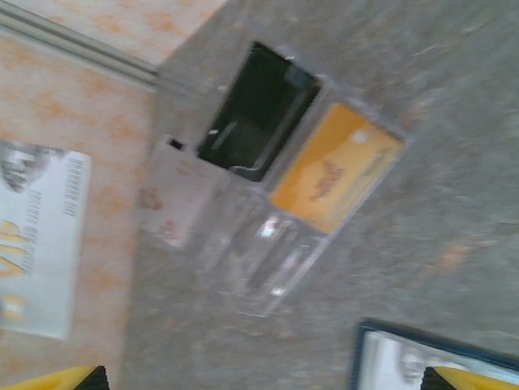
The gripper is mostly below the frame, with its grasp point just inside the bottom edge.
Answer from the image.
find the forward offset of the black card located at x=258, y=110 from the fingertips along the gripper's pointing direction
In cm, please. 21.8cm
What horizontal-and-vertical displacement aligns the gripper with the black card located at x=258, y=110 in cm? 0.3cm to the left, 3.2cm up
